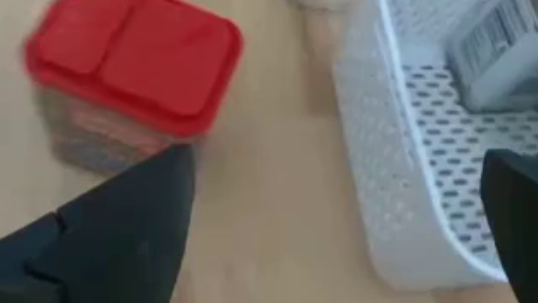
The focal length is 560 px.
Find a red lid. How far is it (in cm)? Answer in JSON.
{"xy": [125, 49], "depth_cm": 18.4}
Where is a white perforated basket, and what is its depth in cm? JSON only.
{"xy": [407, 199], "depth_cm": 20.2}
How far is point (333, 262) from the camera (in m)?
0.249
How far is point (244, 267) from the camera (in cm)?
23.8
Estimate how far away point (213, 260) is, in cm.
23.6
